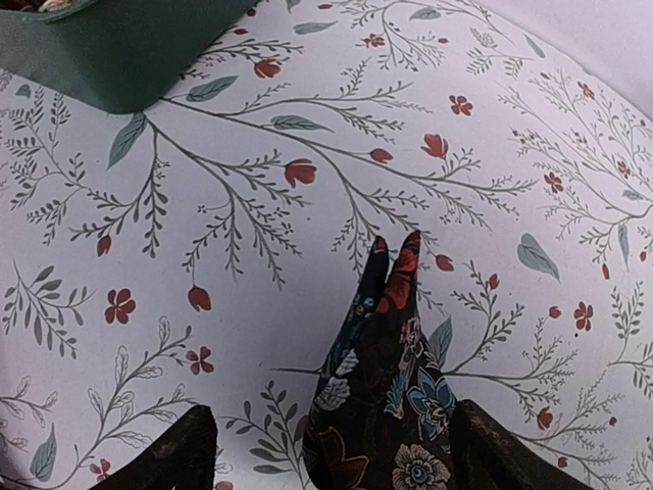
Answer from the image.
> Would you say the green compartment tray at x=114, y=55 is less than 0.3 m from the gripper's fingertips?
Yep.
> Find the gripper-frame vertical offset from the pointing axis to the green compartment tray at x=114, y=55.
Up 0.112 m.
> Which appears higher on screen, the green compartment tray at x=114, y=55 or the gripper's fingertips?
The green compartment tray at x=114, y=55.
